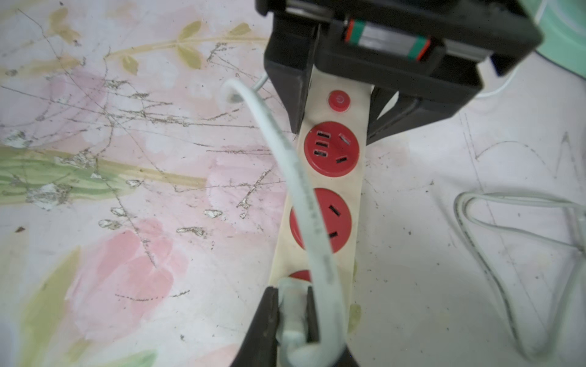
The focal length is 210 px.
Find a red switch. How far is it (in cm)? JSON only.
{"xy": [339, 101], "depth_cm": 14.5}
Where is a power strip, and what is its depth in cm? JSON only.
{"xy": [336, 181], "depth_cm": 12.6}
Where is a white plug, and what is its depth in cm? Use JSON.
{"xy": [293, 298], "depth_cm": 8.4}
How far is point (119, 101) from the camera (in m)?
0.168
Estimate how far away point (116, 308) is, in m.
0.134
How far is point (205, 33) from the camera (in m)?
0.190
